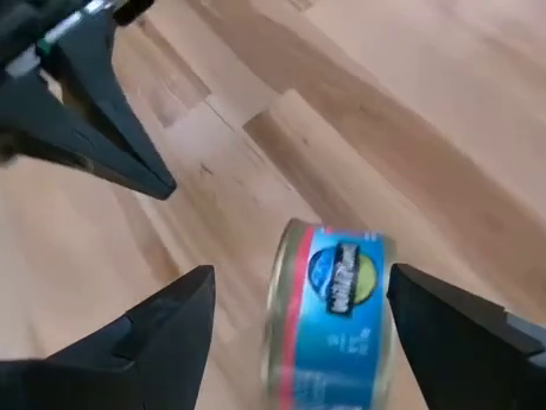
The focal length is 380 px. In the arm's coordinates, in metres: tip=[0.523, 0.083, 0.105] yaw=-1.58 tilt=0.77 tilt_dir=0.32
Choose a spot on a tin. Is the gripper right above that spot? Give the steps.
Tin: at (330, 314)
Where the gripper would land: (324, 293)
Gap right in the image ≈ 0.002 m
Gap up in the image ≈ -0.007 m
Image right, in the arm's axes = (cos(yaw), sin(yaw)) = (cos(-1.58), sin(-1.58)) = (-0.009, -1.000)
Image up, in the arm's axes = (-sin(yaw), cos(yaw)) = (1.000, -0.009)
Move = gap right × image right + gap up × image up = 0.002 × (-0.009, -1.000) + (-0.007) × (1.000, -0.009) = (-0.007, -0.002) m
New position = tip + move = (0.523, 0.083) + (-0.007, -0.002) = (0.516, 0.081) m
Length of the move = √((-0.007)² + (-0.002)²) = 0.007 m
Lined up (within 0.02 m)? 0.007 < 0.02, so yes
